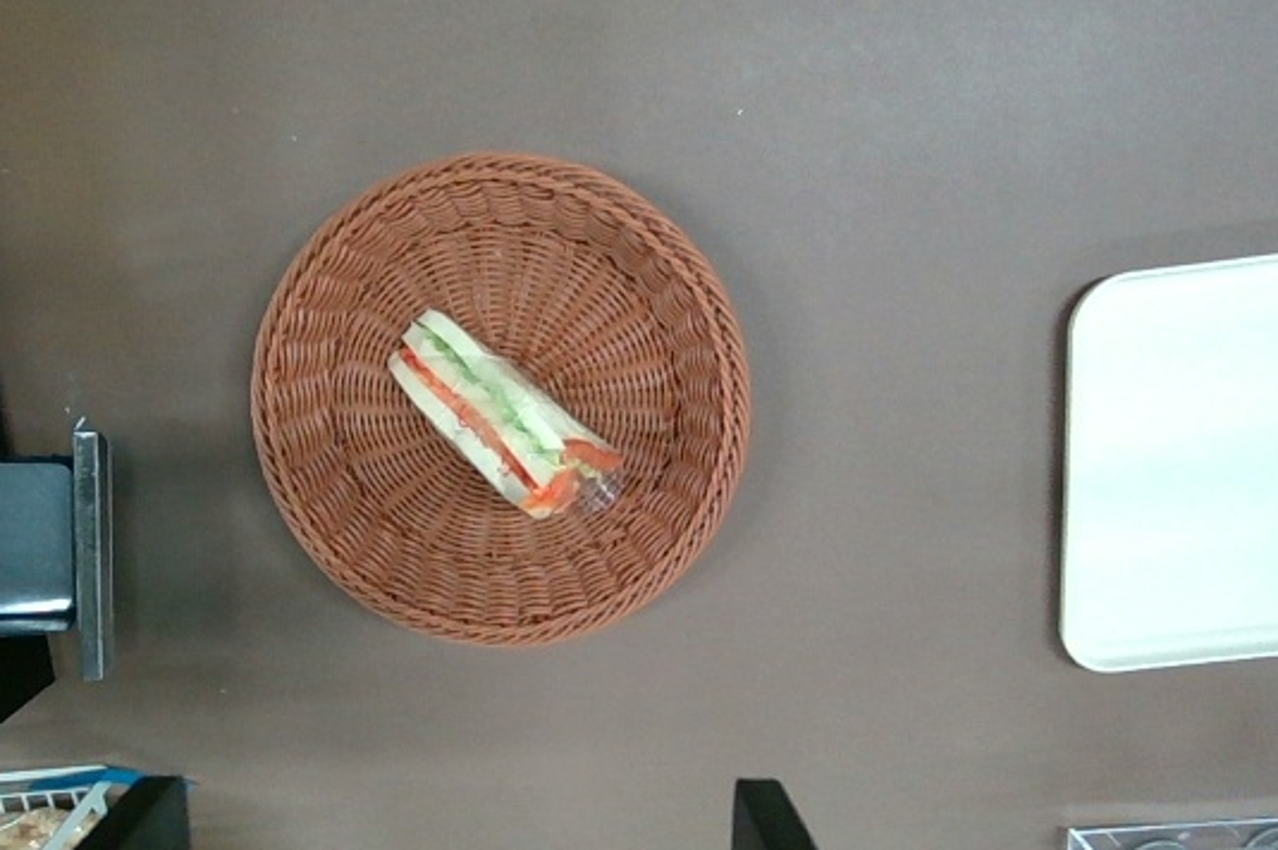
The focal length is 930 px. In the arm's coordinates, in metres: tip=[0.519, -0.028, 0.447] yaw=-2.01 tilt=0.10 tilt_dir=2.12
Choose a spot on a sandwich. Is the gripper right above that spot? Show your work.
Sandwich: pixel (502, 411)
Spot straight below the gripper: (543, 441)
Gap right in the image ≈ -0.023 m
Gap up in the image ≈ 0.011 m
Image right, in the arm's axes = (cos(yaw), sin(yaw)) = (cos(-2.01), sin(-2.01)) = (-0.425, -0.905)
Image up, in the arm's axes = (-sin(yaw), cos(yaw)) = (0.905, -0.425)
Move = gap right × image right + gap up × image up = -0.023 × (-0.425, -0.905) + 0.011 × (0.905, -0.425) = (0.020, 0.016) m
Target = tip + move = (0.519, -0.028) + (0.020, 0.016) = (0.539, -0.012) m
Length of the move = √(0.020² + 0.016²) = 0.026 m
Lined up (within 0.02 m)? 0.026 ≥ 0.02, so no
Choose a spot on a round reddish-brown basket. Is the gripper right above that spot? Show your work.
Round reddish-brown basket: pixel (366, 559)
Spot straight below the gripper: (543, 441)
Gap right in the image ≈ -0.117 m
Gap up in the image ≈ -0.092 m
Image right, in the arm's axes = (cos(yaw), sin(yaw)) = (cos(-2.01), sin(-2.01)) = (-0.425, -0.905)
Image up, in the arm's axes = (-sin(yaw), cos(yaw)) = (0.905, -0.425)
Move = gap right × image right + gap up × image up = -0.117 × (-0.425, -0.905) + (-0.092) × (0.905, -0.425) = (-0.034, 0.145) m
Target = tip + move = (0.519, -0.028) + (-0.034, 0.145) = (0.485, 0.117) m
Length of the move = √((-0.034)² + 0.145²) = 0.149 m
Lined up (within 0.02 m)? 0.149 ≥ 0.02, so no
